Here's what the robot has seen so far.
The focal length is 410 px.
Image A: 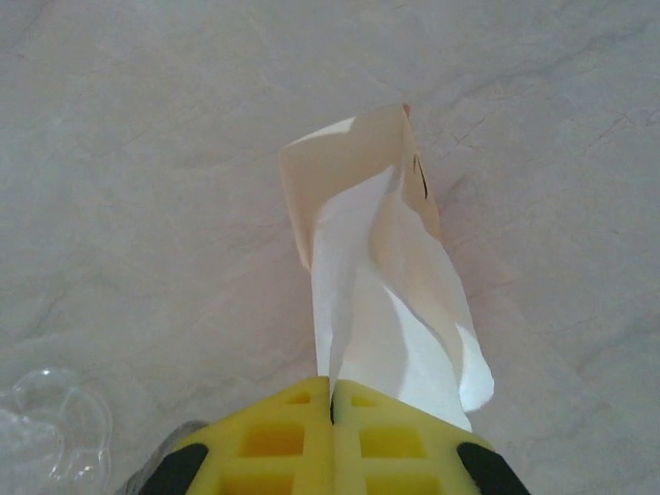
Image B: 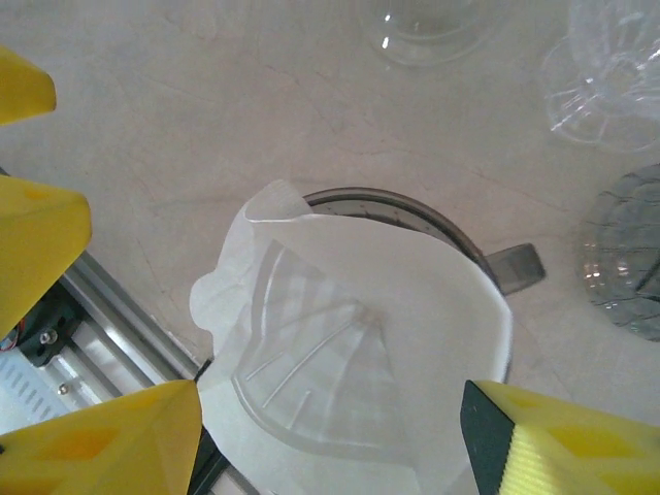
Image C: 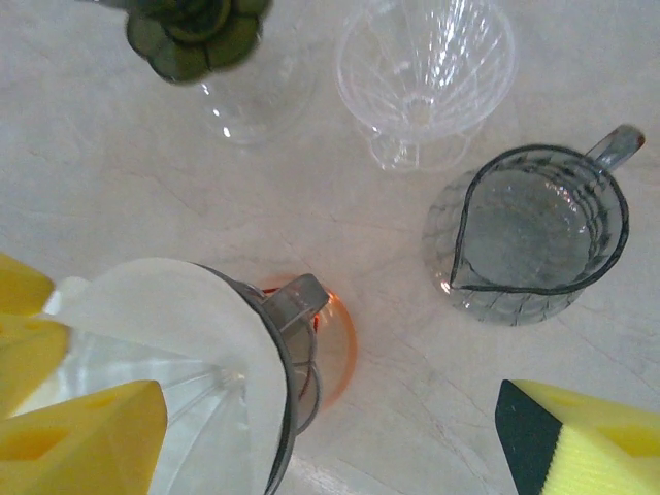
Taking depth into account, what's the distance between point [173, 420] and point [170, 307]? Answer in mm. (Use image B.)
approx. 285 mm
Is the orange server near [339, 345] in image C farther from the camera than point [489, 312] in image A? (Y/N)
Y
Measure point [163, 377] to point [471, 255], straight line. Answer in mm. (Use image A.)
approx. 209 mm
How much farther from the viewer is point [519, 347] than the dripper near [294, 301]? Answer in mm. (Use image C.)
approx. 121 mm
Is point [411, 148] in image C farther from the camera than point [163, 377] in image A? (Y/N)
Y
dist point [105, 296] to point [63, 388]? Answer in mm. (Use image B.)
approx. 93 mm
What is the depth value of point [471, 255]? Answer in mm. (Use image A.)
approx. 244 mm
